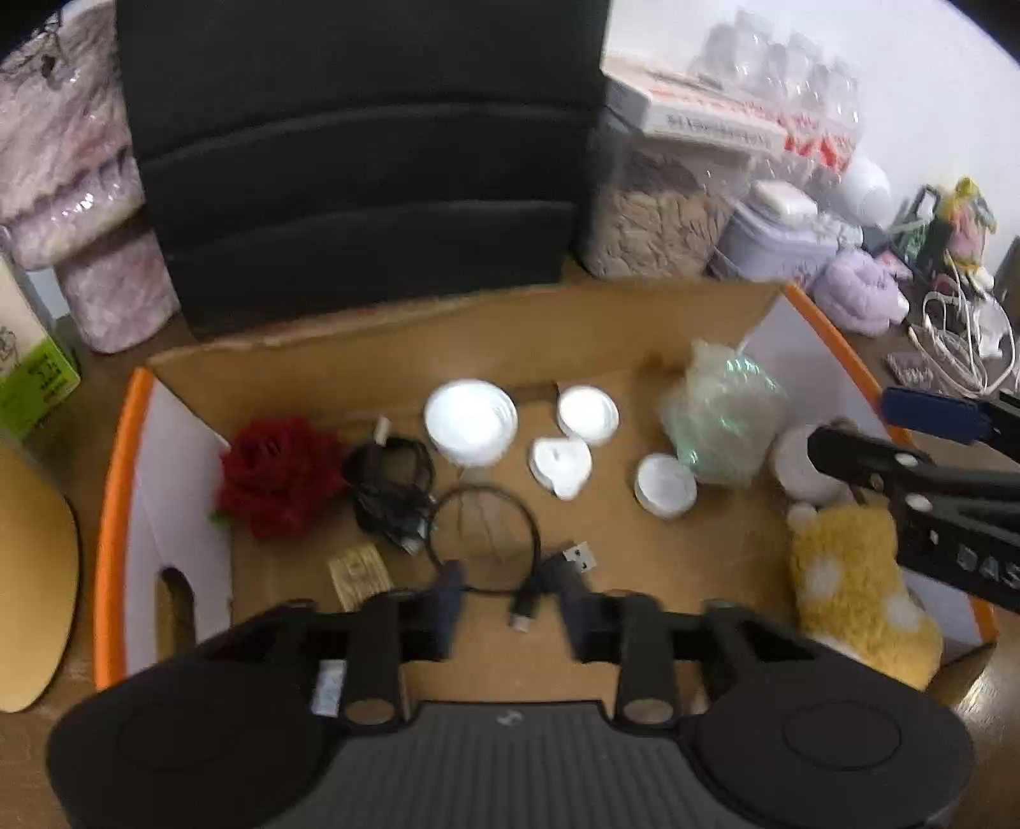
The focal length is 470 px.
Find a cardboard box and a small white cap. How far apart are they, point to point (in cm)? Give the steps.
Cardboard box: pixel (349, 370), depth: about 19.2 cm
Small white cap: pixel (663, 484), depth: about 21.2 cm
Difference in the image plane: about 14.9 cm
Depth difference = 21.2 - 19.2 = 2.0 cm
Straight-line distance = sqrt(difference in the image plane^2 + depth difference^2) = sqrt(14.9^2 + 2.0^2) = 15.0 cm
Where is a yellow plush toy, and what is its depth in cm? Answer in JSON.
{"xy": [855, 606], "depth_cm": 14.6}
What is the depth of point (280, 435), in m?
0.177
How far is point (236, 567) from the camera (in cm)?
17.7
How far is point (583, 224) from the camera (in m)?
0.289
